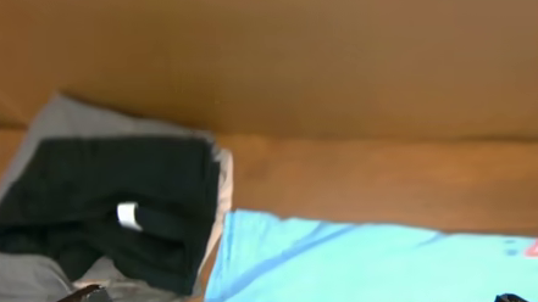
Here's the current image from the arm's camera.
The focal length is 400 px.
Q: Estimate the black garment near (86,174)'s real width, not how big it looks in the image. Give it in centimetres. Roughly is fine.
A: Maybe 15 cm.
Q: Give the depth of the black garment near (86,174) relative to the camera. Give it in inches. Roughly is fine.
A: 19 in.
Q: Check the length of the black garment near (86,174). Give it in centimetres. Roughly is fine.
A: I'd put the black garment near (86,174) at 24 cm.
